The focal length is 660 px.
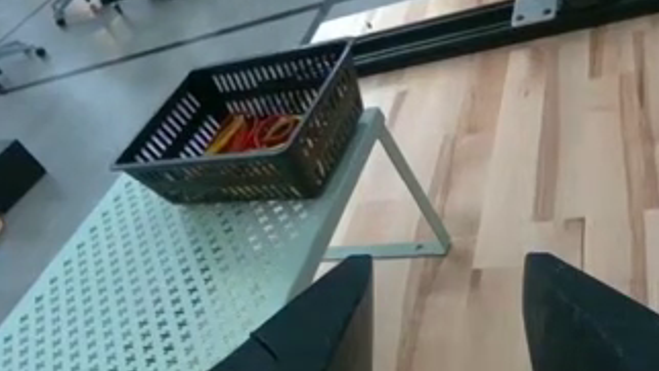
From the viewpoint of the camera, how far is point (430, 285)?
536 millimetres

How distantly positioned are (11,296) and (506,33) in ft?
8.35

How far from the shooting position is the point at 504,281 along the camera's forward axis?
504 millimetres

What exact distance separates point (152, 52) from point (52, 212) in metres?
1.38

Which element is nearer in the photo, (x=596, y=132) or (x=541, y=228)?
(x=541, y=228)

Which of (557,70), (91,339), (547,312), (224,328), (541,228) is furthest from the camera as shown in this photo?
(557,70)

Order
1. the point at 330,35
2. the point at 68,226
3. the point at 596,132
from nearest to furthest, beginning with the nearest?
1. the point at 596,132
2. the point at 330,35
3. the point at 68,226

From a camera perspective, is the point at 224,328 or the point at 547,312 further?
the point at 224,328

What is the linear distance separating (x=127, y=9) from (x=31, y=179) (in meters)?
2.03

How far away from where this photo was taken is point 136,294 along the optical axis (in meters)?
0.43

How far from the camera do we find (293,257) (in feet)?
1.28

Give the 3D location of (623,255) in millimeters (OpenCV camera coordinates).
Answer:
(217, 51, 471)

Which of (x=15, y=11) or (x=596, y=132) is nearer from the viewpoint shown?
(x=596, y=132)

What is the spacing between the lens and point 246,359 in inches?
2.75

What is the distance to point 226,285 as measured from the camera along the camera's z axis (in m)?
0.40

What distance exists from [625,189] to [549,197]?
0.06 meters

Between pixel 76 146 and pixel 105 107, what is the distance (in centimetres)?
32.4

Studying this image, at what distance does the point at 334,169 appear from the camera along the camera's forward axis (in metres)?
0.44

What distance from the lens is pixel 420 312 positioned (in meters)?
0.52

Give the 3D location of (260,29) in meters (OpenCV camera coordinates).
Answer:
(-0.363, -0.848, 3.624)

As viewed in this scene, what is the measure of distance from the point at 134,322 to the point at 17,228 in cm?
303.6

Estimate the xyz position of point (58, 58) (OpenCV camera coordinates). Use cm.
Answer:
(-190.5, -90.4, 484.4)

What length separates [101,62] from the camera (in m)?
4.38
